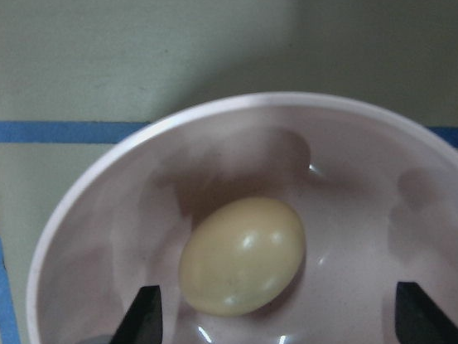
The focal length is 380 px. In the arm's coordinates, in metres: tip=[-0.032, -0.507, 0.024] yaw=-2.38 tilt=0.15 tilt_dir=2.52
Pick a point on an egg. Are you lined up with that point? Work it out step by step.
Egg: at (240, 258)
Going straight down, the gripper lands at: (275, 294)
Offset right in the image ≈ -0.013 m
Offset up in the image ≈ 0.022 m
Image right, in the arm's axes = (cos(yaw), sin(yaw)) = (cos(-2.38), sin(-2.38)) = (-0.724, -0.690)
Image up, in the arm's axes = (-sin(yaw), cos(yaw)) = (0.690, -0.724)
Move = offset right × image right + offset up × image up = -0.013 × (-0.724, -0.690) + 0.022 × (0.690, -0.724) = (0.025, -0.007) m
Target = tip + move = (-0.032, -0.507) + (0.025, -0.007) = (-0.007, -0.514) m
Length of the move = √(0.025² + (-0.007)²) = 0.026 m
Lined up (within 0.02 m)? 0.026 ≥ 0.02, so no
